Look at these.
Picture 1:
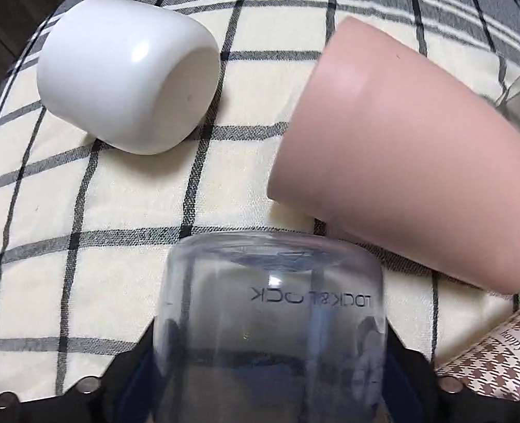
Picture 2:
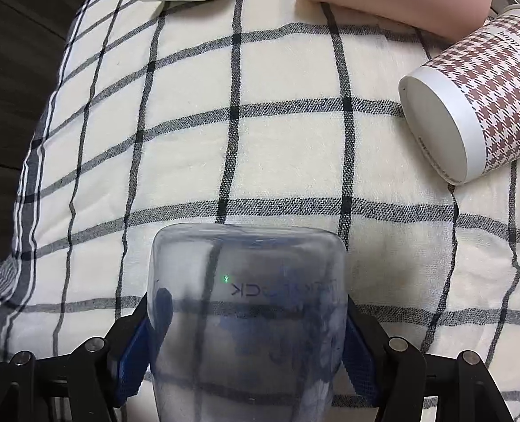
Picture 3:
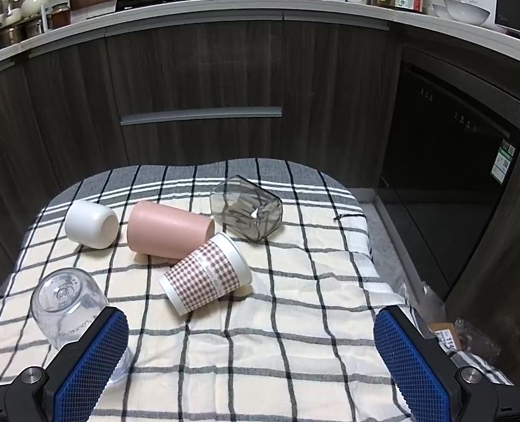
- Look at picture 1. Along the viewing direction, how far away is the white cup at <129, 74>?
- Approximately 10.0 centimetres.
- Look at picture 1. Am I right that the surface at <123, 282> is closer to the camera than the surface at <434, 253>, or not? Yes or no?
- No.
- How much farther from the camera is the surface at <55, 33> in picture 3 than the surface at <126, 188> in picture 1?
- 63.0 centimetres.
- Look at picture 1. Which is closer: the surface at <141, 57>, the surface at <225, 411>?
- The surface at <225, 411>.
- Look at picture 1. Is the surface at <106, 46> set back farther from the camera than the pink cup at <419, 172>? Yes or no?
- Yes.
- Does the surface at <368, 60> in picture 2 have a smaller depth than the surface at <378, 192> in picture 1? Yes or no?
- No.
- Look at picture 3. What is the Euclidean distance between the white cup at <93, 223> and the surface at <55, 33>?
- Approximately 88.2 centimetres.
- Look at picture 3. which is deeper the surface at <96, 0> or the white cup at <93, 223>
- The surface at <96, 0>.
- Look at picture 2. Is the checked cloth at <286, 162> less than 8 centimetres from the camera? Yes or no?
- No.
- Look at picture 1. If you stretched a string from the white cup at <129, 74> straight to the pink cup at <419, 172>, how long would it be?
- Approximately 9.9 centimetres.
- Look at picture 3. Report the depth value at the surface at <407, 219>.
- Approximately 95.6 centimetres.
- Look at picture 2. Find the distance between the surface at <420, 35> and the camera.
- Approximately 11.8 centimetres.
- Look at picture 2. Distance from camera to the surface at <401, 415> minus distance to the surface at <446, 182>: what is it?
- Approximately -6.5 centimetres.
